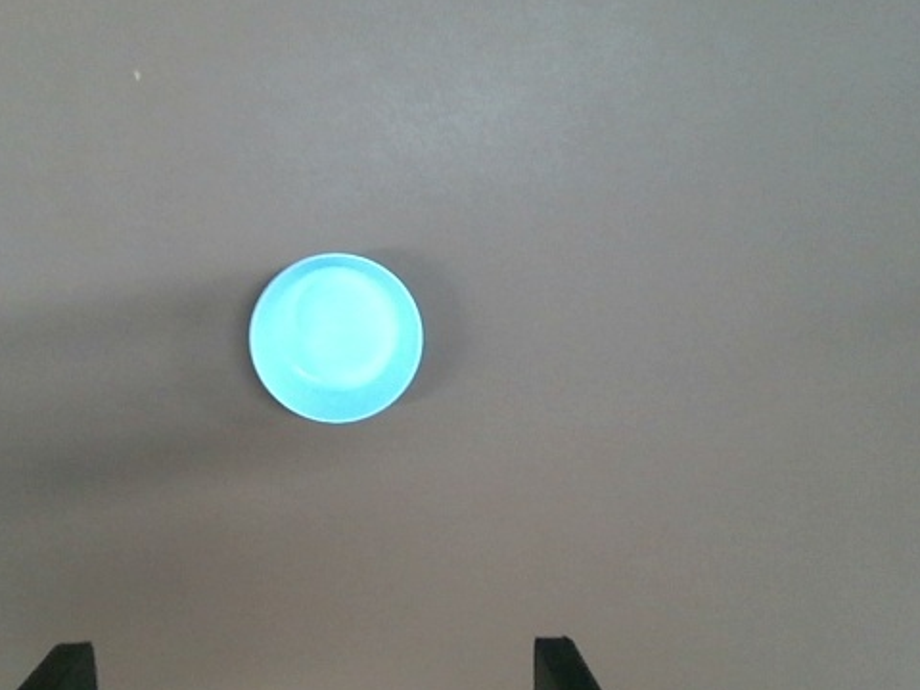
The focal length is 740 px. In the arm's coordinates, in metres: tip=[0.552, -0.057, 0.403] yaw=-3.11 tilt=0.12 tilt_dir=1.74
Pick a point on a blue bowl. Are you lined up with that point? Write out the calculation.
Blue bowl: at (336, 332)
Where the gripper would land: (336, 337)
Offset right in the image: about 0.000 m
Offset up in the image: about 0.004 m
Image right, in the arm's axes = (cos(yaw), sin(yaw)) = (cos(-3.11), sin(-3.11)) = (-1.000, -0.032)
Image up, in the arm's axes = (-sin(yaw), cos(yaw)) = (0.032, -1.000)
Move = offset right * image right + offset up * image up = 0.000 * (-1.000, -0.032) + 0.004 * (0.032, -1.000) = (0.000, -0.004) m
Goal = tip + move = (0.552, -0.057) + (0.000, -0.004) = (0.552, -0.061) m
Distance to move = sqrt(0.000^2 + (-0.004)^2) = 0.004 m
Lined up (within 0.02 m)? 0.004 < 0.02, so yes
